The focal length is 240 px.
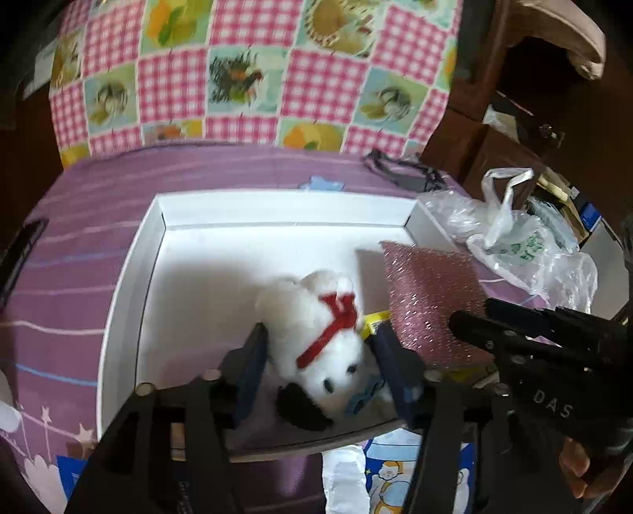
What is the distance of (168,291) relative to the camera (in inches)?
6.20

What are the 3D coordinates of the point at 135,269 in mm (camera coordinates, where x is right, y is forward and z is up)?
(-131, 134, -3)

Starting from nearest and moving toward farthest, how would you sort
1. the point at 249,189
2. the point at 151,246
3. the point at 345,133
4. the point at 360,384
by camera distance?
the point at 360,384 < the point at 151,246 < the point at 249,189 < the point at 345,133

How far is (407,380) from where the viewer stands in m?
0.074

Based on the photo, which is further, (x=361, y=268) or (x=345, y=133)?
(x=345, y=133)

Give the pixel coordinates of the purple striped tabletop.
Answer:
(79, 222)

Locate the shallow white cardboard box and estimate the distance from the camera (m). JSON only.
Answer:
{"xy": [130, 277], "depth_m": 0.126}

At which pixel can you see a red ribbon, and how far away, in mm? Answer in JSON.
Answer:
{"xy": [321, 340], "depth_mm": 99}

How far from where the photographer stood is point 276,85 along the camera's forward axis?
0.295m

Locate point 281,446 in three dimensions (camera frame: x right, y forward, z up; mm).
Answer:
(-22, 105, -100)

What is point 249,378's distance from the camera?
79mm

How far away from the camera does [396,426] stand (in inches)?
3.72

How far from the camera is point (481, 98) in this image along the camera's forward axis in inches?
13.35

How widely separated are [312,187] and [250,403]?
268mm

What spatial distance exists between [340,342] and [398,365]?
0.027 meters

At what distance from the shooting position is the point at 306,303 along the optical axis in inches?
4.22

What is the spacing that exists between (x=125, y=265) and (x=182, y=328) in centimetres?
5.9

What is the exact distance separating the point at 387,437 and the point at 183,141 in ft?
1.543

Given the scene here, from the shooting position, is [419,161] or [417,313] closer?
[417,313]

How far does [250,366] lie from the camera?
8.3 centimetres
